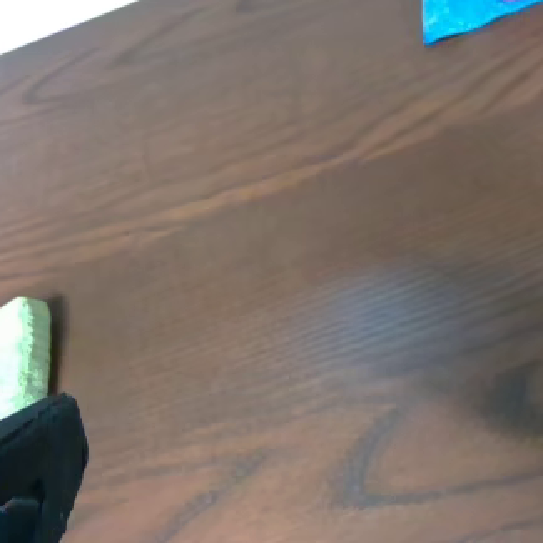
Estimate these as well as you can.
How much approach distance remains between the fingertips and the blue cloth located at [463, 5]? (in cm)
Approximately 41.9 centimeters
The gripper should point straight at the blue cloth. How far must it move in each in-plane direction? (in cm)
Right: 10.2 centimeters, up: 6.2 centimeters
